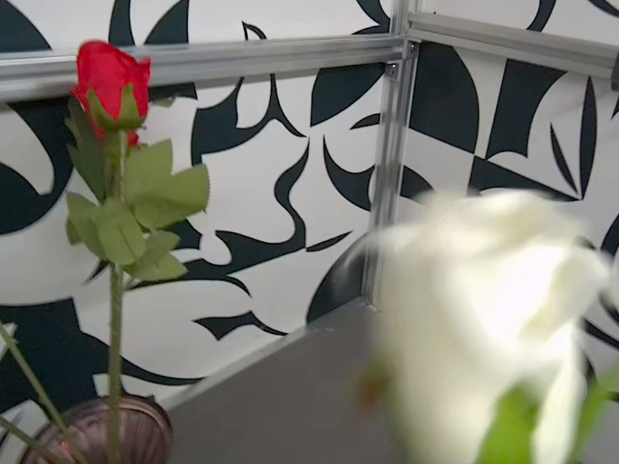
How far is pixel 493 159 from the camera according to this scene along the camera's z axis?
0.668 m

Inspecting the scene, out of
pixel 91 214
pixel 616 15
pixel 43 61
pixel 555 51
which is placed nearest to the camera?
pixel 91 214

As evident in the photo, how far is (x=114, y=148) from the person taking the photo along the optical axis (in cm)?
38.5

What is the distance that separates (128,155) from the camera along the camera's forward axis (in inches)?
15.50

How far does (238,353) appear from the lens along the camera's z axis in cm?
75.2

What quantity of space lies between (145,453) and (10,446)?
0.968ft

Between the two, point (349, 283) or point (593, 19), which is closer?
point (593, 19)

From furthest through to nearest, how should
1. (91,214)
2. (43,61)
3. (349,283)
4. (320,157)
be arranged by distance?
(349,283), (320,157), (43,61), (91,214)

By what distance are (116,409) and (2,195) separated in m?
0.232

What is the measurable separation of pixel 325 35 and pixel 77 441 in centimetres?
52.3

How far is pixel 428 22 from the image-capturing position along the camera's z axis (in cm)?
68.2

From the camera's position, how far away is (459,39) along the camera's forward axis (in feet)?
2.126

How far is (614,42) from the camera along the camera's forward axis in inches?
19.98

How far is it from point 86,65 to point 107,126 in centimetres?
4.2

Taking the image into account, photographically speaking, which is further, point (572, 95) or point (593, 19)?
point (572, 95)

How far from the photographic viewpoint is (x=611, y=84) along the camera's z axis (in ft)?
1.713

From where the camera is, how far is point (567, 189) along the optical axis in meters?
0.591

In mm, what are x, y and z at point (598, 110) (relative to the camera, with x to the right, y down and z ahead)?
(349, -136, 540)

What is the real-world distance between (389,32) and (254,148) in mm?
277

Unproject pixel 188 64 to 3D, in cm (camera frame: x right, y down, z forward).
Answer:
(-12.3, -16.3, 51.0)

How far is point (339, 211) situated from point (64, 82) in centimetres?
44.9

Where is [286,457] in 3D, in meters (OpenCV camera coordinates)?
(-0.025, 0.268, 0.593)

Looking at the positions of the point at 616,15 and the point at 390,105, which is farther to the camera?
the point at 390,105
